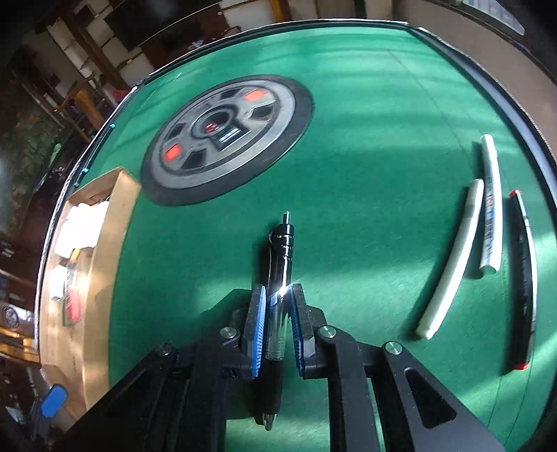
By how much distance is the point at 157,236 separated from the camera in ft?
0.609

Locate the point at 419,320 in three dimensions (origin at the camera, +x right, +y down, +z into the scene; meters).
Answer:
(0.091, 0.055, 0.107)

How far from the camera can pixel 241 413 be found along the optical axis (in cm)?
10.9

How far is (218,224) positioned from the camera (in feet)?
0.563

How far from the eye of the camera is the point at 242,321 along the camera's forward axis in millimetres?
90

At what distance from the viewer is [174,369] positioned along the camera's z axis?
62mm

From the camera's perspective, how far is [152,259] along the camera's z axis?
0.581 ft

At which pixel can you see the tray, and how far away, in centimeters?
(101, 209), 19.1 centimeters

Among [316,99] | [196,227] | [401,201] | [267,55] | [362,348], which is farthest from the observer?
[267,55]

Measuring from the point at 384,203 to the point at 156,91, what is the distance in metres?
0.570

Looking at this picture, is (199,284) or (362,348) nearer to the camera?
(362,348)

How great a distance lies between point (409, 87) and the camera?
188 mm

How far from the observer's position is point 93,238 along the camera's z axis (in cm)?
17.5

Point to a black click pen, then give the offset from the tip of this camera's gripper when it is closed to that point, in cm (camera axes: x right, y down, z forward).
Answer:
(280, 264), offset (0.1, -1.8, 0.1)

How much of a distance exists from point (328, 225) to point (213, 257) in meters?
0.090

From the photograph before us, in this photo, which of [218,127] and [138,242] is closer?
[138,242]

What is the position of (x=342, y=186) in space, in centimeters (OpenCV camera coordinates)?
(4.9, -3.7, 15.7)

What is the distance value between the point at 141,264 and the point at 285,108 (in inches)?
8.84
